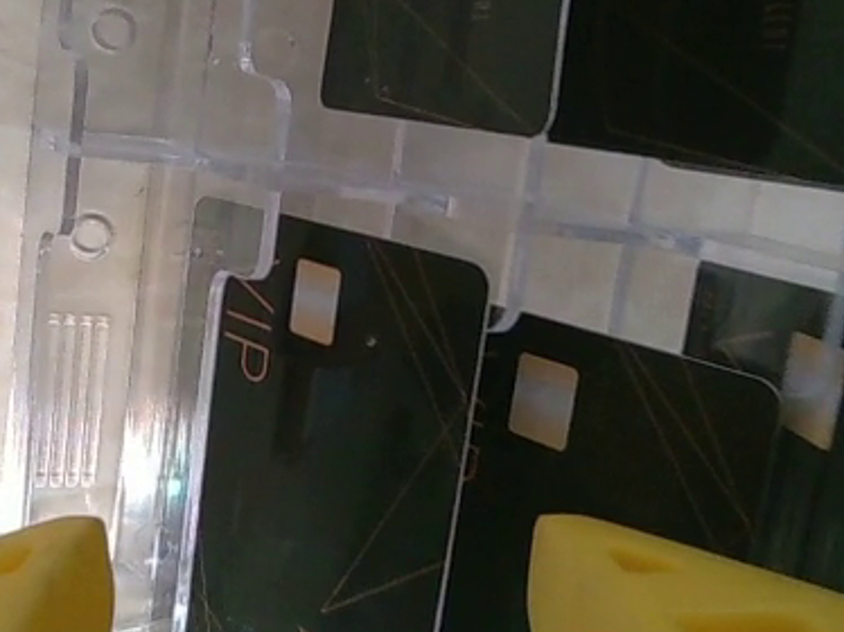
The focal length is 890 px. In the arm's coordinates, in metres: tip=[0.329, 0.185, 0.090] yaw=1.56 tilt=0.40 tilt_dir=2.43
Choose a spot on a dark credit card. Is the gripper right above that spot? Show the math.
Dark credit card: at (348, 355)
Where the gripper would land: (252, 435)
Gap right in the image ≈ 0.011 m
Gap up in the image ≈ 0.014 m
Image right, in the arm's axes = (cos(yaw), sin(yaw)) = (cos(1.56), sin(1.56)) = (0.011, 1.000)
Image up, in the arm's axes = (-sin(yaw), cos(yaw)) = (-1.000, 0.011)
Move = gap right × image right + gap up × image up = 0.011 × (0.011, 1.000) + 0.014 × (-1.000, 0.011) = (-0.014, 0.011) m
New position = tip + move = (0.329, 0.185) + (-0.014, 0.011) = (0.315, 0.196) m
Distance to move = √((-0.014)² + 0.011²) = 0.018 m
Lined up (within 0.02 m)? 0.018 < 0.02, so yes
